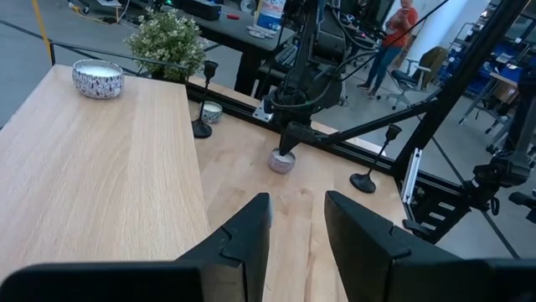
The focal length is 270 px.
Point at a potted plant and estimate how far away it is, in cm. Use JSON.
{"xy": [166, 42], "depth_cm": 60.1}
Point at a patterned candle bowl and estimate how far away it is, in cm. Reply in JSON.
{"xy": [97, 75], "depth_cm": 35.8}
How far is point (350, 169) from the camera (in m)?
0.735
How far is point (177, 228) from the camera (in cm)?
24.3
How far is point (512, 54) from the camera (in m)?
4.545
